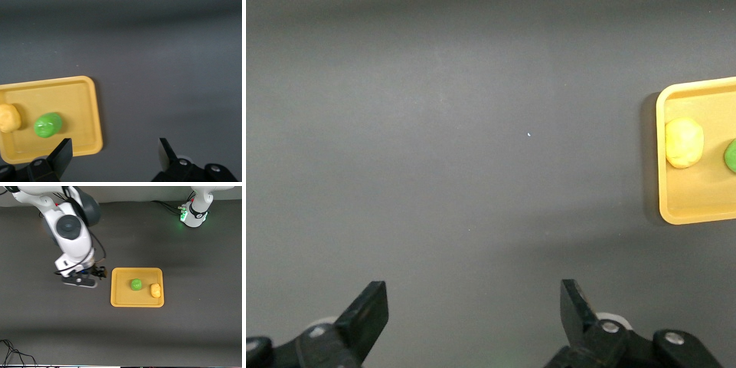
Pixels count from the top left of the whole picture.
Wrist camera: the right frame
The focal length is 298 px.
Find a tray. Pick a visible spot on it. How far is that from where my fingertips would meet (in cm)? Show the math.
Where the fingertips would meet: pixel (475, 299), depth ≈ 16.4 cm
Tray: pixel (690, 216), depth ≈ 57.1 cm
Forward = object depth − fingertip depth = 57.1 − 16.4 = 40.7 cm
Right of the fingertips ≈ 39.3 cm
Down from the fingertips ≈ -0.7 cm
Distance = √(forward² + right² + down²) = √(40.7² + 39.3² + (-0.7)²) = 56.6 cm
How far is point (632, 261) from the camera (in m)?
0.62
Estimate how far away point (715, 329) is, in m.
0.64
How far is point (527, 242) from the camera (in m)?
0.61
